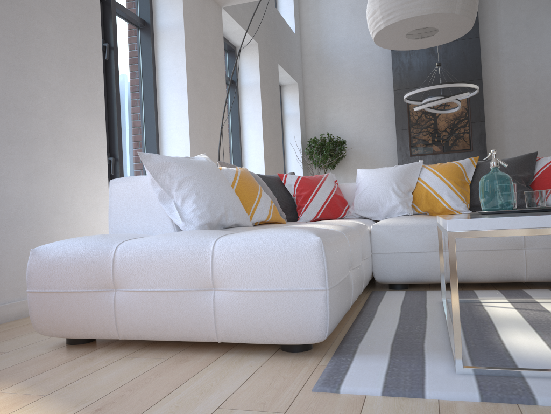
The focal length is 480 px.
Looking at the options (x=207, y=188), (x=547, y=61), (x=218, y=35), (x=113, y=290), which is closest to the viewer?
(x=113, y=290)

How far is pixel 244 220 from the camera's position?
2514 mm

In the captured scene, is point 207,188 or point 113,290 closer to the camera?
point 113,290

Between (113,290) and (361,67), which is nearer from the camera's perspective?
(113,290)

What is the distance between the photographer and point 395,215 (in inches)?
133

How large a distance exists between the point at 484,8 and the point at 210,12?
5.67 metres

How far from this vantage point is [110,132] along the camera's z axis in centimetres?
416

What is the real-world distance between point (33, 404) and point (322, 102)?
8.67 meters

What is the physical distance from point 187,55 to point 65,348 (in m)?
3.51

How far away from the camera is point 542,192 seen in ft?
6.16

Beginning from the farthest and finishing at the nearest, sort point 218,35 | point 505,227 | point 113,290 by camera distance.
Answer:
point 218,35 → point 113,290 → point 505,227

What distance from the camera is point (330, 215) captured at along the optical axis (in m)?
3.53

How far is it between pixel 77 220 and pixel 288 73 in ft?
20.0

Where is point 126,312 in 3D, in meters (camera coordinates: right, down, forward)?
(-0.56, 0.40, 1.79)

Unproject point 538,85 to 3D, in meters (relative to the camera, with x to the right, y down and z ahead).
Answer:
(4.58, -2.11, 8.29)

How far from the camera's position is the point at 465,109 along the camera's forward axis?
8.34 meters

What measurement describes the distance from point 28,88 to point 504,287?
3009mm

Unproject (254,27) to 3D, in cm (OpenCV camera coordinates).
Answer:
(-30, -255, 681)

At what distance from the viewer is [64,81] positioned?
3066 mm

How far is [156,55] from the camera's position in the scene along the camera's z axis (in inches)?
189

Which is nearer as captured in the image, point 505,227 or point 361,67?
point 505,227

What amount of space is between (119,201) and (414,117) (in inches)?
282

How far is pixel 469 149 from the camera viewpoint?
27.3ft
